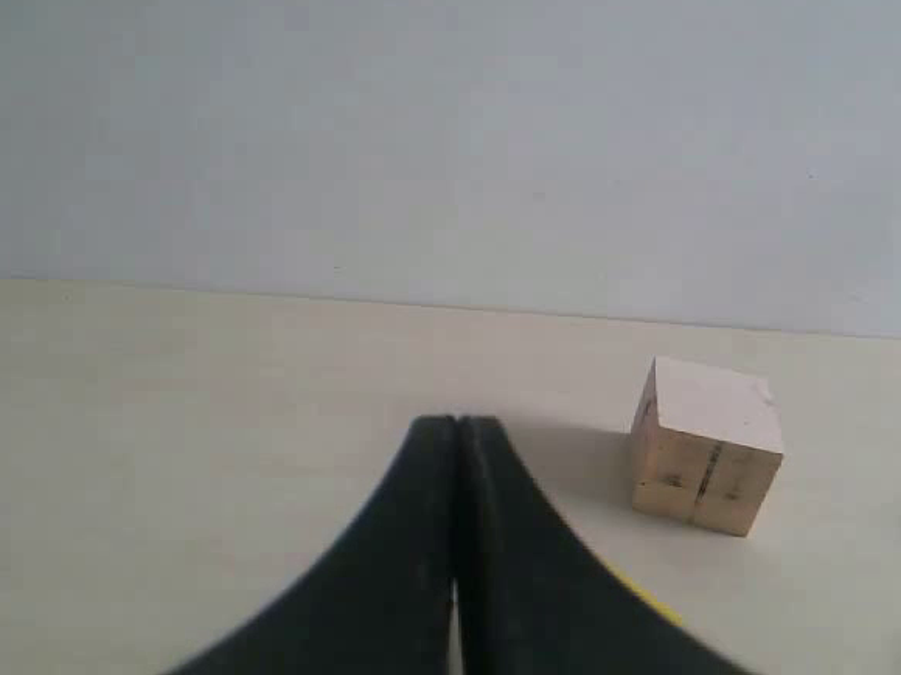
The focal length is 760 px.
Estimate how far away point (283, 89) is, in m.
0.60
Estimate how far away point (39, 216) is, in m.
0.65
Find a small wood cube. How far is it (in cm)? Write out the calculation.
Pixel: (704, 432)
Edges: (687, 521), (726, 369)
Span in the image = √((726 − 687)² + (521 − 369)²) = 157 px
True span ≈ 10.8 cm
Depth = focal length × true span / span in the image = 760 × 10.8 / 157 = 52.3 cm
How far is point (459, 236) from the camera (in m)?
0.68
